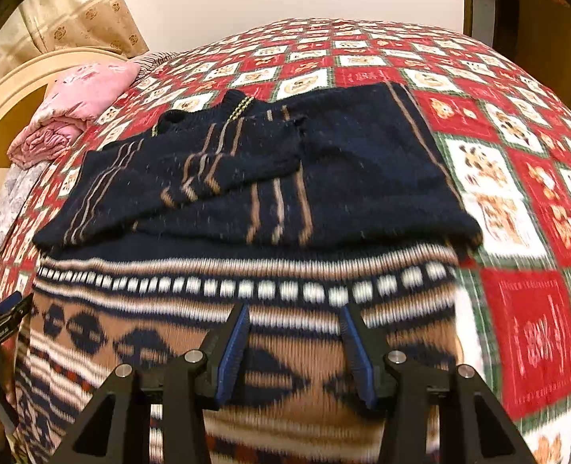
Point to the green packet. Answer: No green packet in view, so I can't say.
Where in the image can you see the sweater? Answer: [251, 196]
